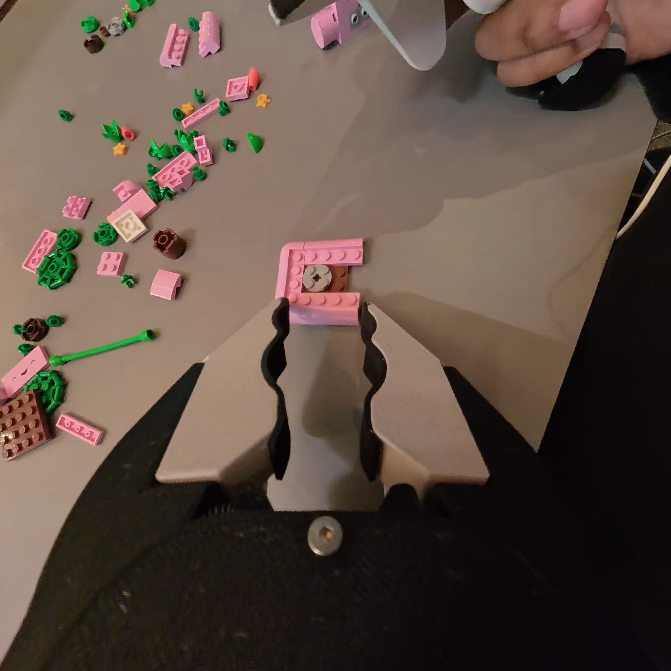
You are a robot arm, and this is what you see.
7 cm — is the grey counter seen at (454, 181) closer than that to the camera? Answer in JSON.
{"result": false}
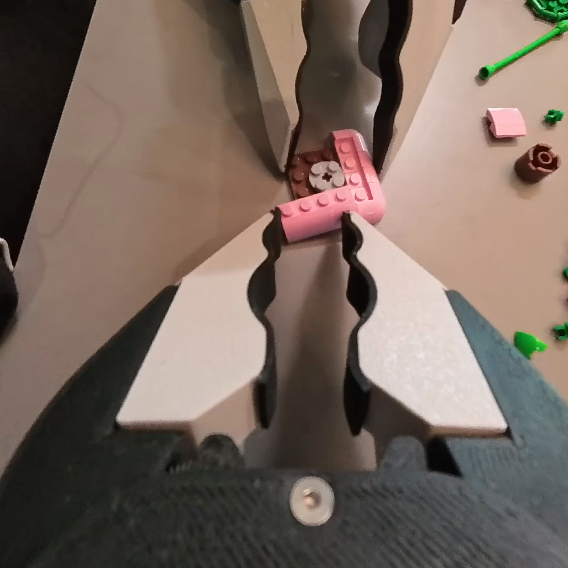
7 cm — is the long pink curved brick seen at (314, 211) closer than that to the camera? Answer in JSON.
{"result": false}
